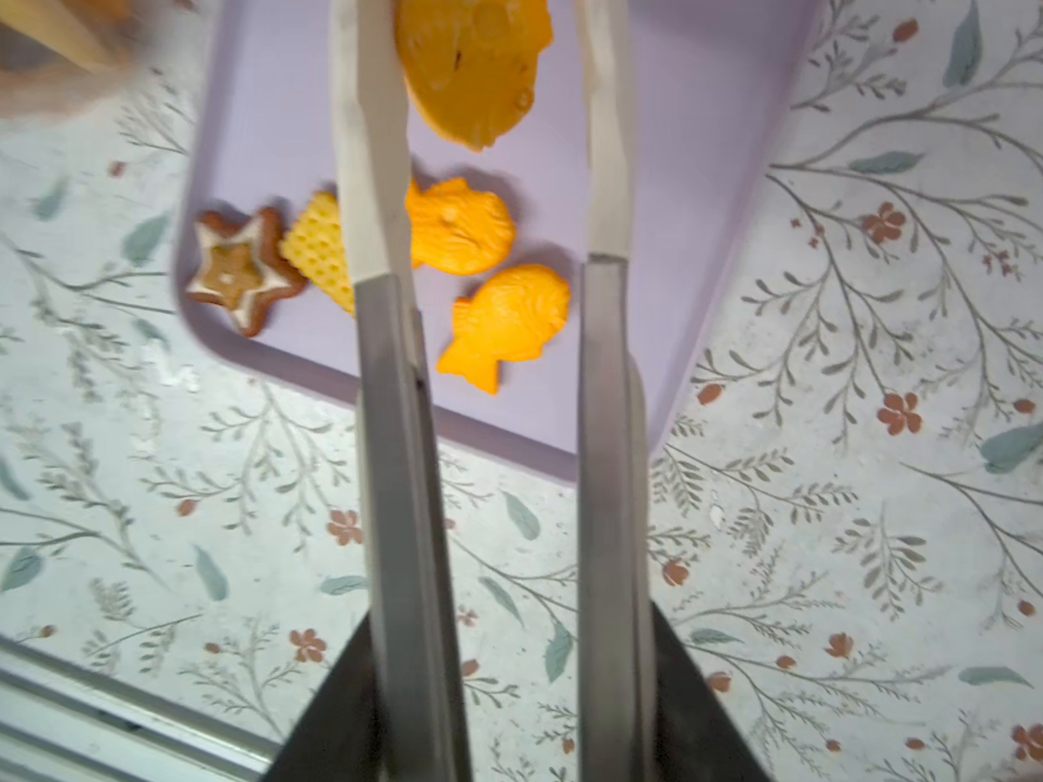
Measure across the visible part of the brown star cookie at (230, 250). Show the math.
Real size ~ 4.6 cm
Edges: (198, 218), (278, 299)
Size in pixels = sqrt((278 - 198)**2 + (299 - 218)**2) = 114 px
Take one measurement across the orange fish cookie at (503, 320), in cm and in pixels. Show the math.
Real size ~ 5.6 cm
Edges: (460, 375), (546, 267)
Size in pixels = sqrt((546 - 460)**2 + (375 - 267)**2) = 138 px
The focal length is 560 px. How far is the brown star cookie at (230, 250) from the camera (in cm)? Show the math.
Depth = focal length * real size / size in pixels = 560 * 4.6 / 114 = 22.6 cm
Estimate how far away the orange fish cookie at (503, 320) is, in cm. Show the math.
Depth = focal length * real size / size in pixels = 560 * 5.6 / 138 = 22.7 cm
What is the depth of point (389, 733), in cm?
6.6
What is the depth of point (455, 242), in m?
0.221
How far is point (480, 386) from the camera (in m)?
0.240
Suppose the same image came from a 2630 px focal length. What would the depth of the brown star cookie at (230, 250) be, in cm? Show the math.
Depth = focal length * real size / size in pixels = 2630 * 4.6 / 114 = 106.1 cm
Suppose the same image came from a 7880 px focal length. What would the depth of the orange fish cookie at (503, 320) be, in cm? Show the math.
Depth = focal length * real size / size in pixels = 7880 * 5.6 / 138 = 319.8 cm
